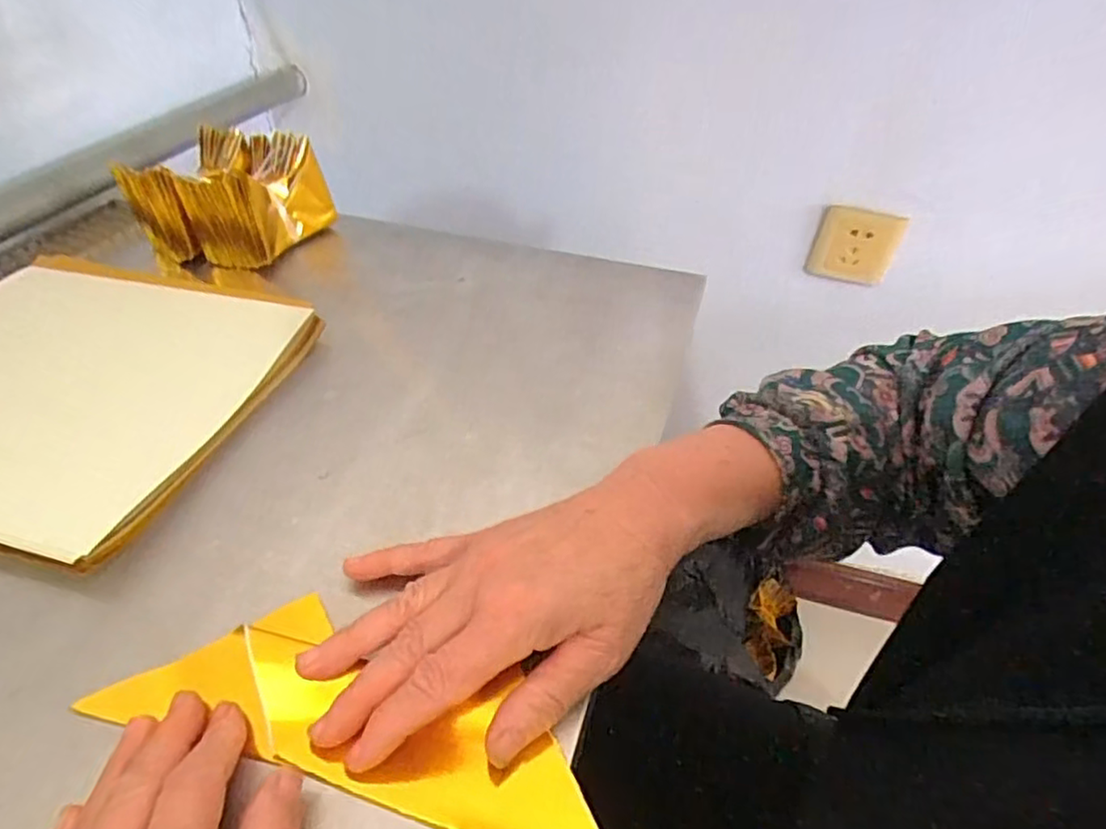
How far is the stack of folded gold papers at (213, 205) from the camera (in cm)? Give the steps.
Edge pixels: (125, 198), (332, 198)
Actual span ~ 17.8 cm
Span in pixels = 332 - 125 = 207 px
Focal length ~ 640 px
Depth = focal length * actual span / span in pixels = 640 * 17.8 / 207 = 55.0 cm
